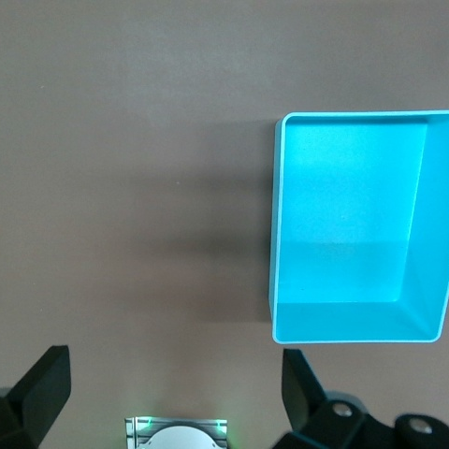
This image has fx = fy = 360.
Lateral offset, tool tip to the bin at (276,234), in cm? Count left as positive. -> -11.2
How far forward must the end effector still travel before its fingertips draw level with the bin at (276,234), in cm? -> 32.4
